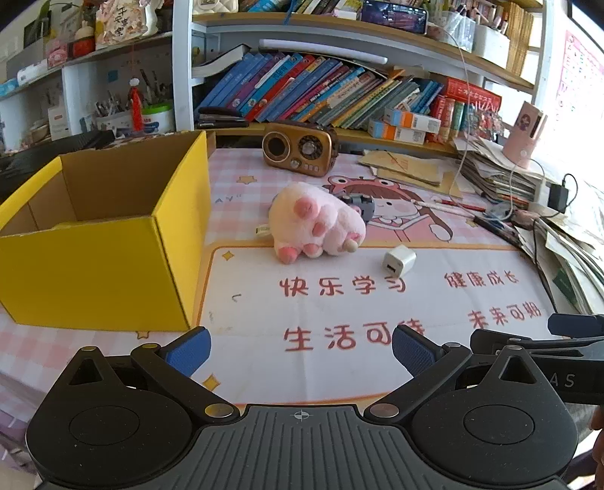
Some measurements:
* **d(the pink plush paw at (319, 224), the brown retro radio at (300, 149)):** 0.254 metres
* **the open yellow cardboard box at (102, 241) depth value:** 0.154 metres
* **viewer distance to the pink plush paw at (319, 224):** 0.281 metres
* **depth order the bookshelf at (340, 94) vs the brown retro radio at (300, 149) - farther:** the bookshelf
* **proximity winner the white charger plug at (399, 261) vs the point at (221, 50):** the white charger plug at (399, 261)
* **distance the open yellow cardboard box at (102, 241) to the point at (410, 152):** 0.709 metres
